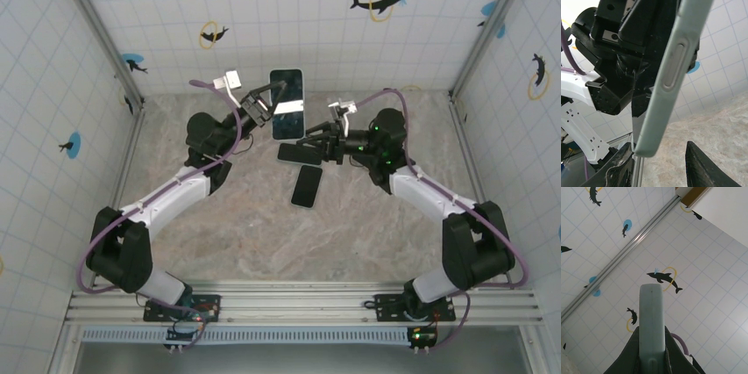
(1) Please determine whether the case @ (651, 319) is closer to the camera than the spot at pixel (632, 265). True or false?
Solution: True
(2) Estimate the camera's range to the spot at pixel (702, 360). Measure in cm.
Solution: 65.8
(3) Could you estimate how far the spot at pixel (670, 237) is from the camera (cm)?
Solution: 80.8
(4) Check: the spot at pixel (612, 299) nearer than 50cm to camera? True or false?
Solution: False
